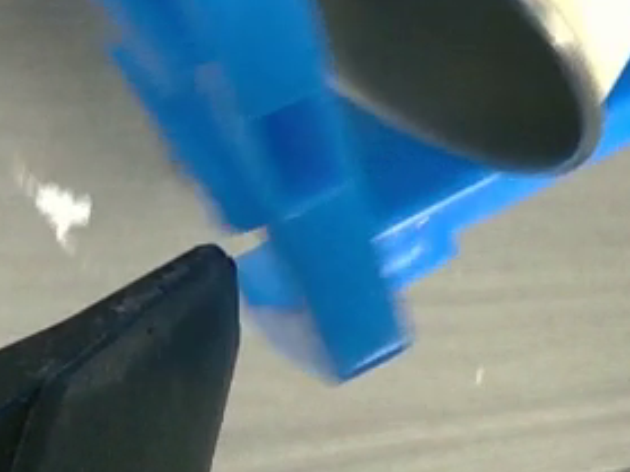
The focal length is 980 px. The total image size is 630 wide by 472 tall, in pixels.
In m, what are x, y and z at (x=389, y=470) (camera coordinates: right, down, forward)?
(0.023, 0.067, 0.287)

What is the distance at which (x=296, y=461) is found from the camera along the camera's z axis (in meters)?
0.273

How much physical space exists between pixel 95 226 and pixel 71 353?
0.385 feet

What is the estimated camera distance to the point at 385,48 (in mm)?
148

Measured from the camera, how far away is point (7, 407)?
0.302 ft

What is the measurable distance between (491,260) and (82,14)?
12.6 centimetres

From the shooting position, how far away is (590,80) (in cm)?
13.0

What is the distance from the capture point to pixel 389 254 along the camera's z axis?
17.8 cm

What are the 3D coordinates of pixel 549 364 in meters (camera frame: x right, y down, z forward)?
(0.072, 0.039, 0.294)

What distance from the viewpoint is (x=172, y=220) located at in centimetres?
22.8

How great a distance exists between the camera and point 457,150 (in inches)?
6.13

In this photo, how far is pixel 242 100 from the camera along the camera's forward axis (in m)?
0.123

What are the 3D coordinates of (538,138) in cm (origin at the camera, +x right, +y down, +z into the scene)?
(3.4, -1.4, 14.2)

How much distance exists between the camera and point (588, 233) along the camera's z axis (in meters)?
0.277
